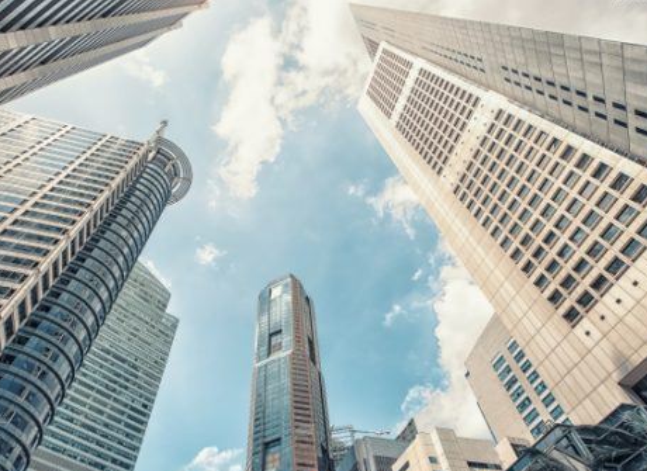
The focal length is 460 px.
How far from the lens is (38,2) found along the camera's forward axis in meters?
38.3

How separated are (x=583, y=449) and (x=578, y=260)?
26.4 metres

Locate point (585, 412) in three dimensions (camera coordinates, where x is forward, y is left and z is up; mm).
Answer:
(41400, -22303, -15595)

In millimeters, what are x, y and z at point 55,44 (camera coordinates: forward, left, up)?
(49183, 29591, 20729)

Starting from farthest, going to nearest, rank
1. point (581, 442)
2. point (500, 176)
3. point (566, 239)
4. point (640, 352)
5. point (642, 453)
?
point (500, 176), point (566, 239), point (640, 352), point (581, 442), point (642, 453)

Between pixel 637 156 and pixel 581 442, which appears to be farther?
pixel 637 156

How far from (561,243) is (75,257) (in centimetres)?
6872

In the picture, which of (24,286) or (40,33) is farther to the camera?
(24,286)

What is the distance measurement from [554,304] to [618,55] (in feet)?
72.2

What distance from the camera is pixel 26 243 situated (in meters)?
62.1

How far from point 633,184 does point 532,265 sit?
460 inches

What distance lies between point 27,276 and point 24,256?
4533 mm

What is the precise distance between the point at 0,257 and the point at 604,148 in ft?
236

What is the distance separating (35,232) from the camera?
6499 cm

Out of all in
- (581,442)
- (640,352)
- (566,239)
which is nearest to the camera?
(581,442)

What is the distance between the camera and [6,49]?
37878 mm

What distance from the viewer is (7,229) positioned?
63.1 meters

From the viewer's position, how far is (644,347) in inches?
1485

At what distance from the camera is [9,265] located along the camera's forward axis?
57.6 metres

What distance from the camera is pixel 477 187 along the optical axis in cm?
6260

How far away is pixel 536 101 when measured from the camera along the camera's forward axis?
188ft

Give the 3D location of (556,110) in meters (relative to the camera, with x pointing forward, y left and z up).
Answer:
(53.89, -24.34, 12.95)

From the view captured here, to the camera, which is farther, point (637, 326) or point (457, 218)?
point (457, 218)
